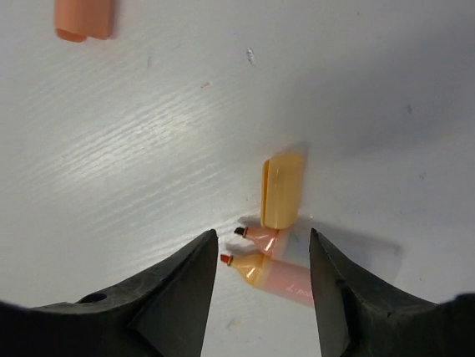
Drawing a vertical line through the orange cap at (80, 20), how many of the yellow cap at (282, 175) and the orange cap at (80, 20) lie strictly to its right in the picture: none or one? Answer in JSON. Answer: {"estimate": "one"}
If a vertical line is drawn on the image halfway between the orange cap at (80, 20) and the yellow cap at (282, 175), is the orange cap at (80, 20) to its right or left? Answer in JSON. Answer: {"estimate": "left"}
